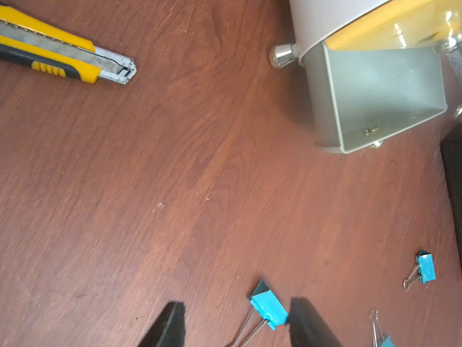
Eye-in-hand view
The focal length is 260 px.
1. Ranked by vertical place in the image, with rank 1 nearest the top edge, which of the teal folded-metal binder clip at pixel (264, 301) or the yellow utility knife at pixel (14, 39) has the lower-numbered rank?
The yellow utility knife
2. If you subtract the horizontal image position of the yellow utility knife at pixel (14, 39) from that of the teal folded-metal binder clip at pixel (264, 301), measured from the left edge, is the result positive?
Yes
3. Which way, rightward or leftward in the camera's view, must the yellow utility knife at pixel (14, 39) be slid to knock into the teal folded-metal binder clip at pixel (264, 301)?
Rightward
